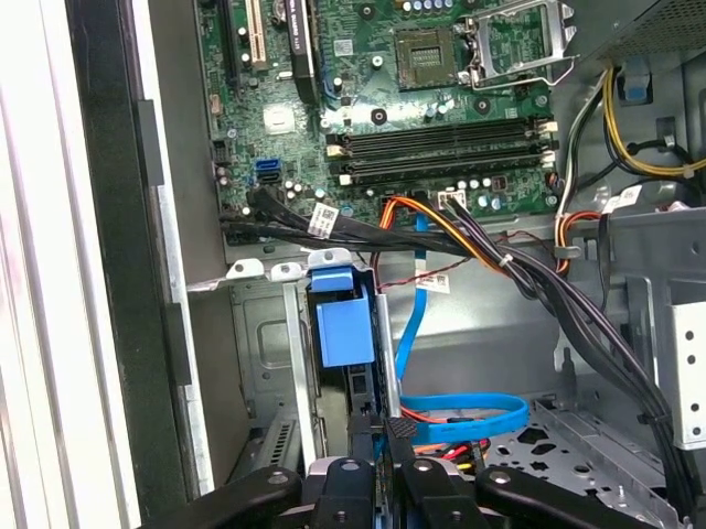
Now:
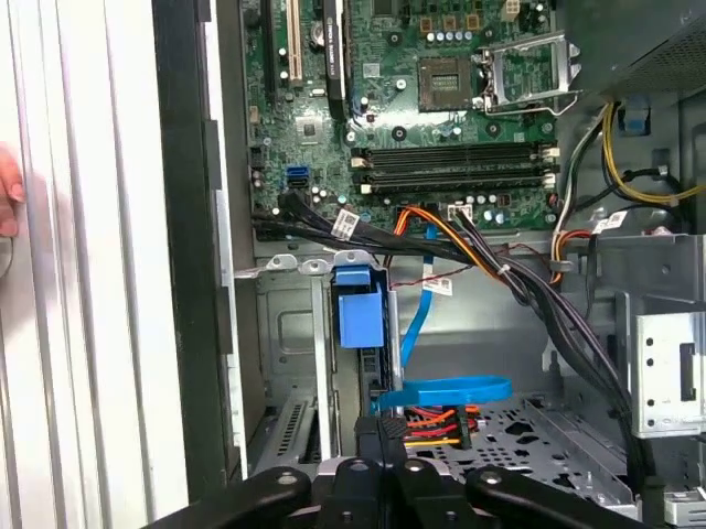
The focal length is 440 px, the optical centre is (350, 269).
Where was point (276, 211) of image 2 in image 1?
[246, 210]
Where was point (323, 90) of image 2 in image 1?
[291, 72]
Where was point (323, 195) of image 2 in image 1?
[298, 190]
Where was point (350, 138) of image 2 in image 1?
[324, 124]
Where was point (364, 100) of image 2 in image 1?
[338, 81]
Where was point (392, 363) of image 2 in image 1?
[386, 377]
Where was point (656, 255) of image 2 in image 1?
[683, 232]
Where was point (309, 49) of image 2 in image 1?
[272, 27]
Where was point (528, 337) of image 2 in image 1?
[537, 334]
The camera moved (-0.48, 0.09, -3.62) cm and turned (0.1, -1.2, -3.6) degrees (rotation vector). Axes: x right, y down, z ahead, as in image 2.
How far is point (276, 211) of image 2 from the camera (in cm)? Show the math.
In image 1: (246, 210)
Lens distortion: small
Corrected for the turn = (246, 210) rotated by (-0.1, 1.2, 3.6) degrees = (260, 205)
Parallax in x = 260 - 276 = -16 px
Pixels from centre = 260 - 350 = -90 px
Depth = (focal length * move right - pixels from centre * move ahead) / parallax = (440 * (-0.48) - (-90) * (-3.62)) / (-16) = (-211.2 - 325.8) / (-16) = -537 / (-16) = 33.6 cm
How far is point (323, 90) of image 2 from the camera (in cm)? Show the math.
In image 1: (291, 72)
Lens distortion: small
Corrected for the turn = (291, 72) rotated by (-0.1, 1.2, 3.6) degrees = (313, 70)
Parallax in y = 70 - 90 = -20 px
Pixels from centre = 70 - 269 = -199 px
Depth = (focal length * move down - pixels from centre * move ahead) / parallax = (440 * 0.09 - (-199) * (-3.62)) / (-20) = (39.6 - 720.38) / (-20) = -680.78 / (-20) = 34.0 cm
